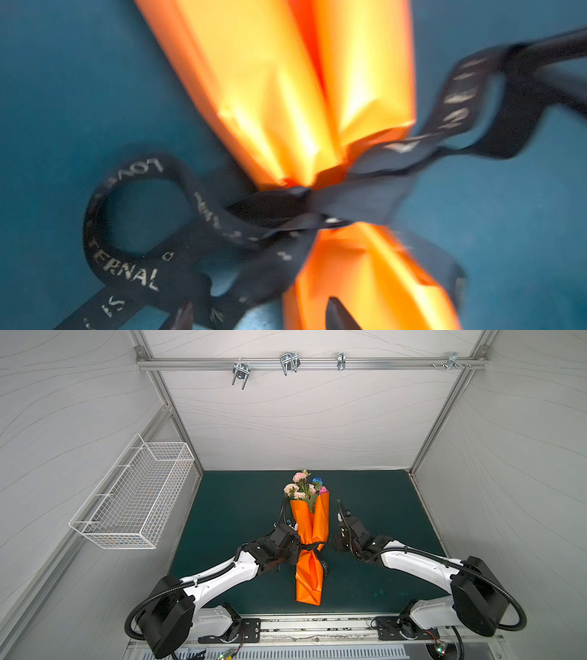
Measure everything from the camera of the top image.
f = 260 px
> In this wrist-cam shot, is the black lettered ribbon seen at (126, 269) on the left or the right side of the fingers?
left
